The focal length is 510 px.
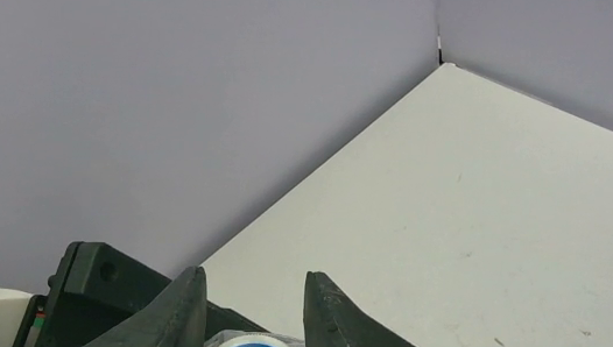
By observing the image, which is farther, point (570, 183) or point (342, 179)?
point (342, 179)

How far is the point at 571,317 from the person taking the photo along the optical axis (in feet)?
1.962

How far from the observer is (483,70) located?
89.1cm

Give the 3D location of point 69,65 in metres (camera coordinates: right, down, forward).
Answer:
(-0.257, -0.116, 0.536)

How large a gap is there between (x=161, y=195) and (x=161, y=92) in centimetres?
15.0

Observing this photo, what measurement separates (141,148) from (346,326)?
589mm

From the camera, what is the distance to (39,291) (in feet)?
2.084

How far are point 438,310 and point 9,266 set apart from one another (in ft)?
1.777

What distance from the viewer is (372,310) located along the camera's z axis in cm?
66.5

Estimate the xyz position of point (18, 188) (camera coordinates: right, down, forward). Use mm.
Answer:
(-333, 16, 557)

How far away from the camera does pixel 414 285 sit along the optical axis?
67.4 centimetres

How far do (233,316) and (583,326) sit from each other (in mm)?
517

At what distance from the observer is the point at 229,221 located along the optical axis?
0.800 meters

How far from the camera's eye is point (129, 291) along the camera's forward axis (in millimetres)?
195

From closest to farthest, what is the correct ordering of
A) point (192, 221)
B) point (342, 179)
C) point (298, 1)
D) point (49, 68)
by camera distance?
point (49, 68)
point (298, 1)
point (192, 221)
point (342, 179)

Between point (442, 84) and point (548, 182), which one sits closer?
point (548, 182)

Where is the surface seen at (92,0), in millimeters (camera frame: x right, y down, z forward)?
(-223, -180, 523)

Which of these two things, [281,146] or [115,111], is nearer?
[115,111]

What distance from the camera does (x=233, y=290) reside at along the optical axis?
741 millimetres

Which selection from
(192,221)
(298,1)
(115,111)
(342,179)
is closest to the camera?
(115,111)

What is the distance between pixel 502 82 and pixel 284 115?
1.222ft

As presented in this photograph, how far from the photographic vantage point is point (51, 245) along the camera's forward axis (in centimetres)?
61.7

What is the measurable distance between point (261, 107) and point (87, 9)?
279mm
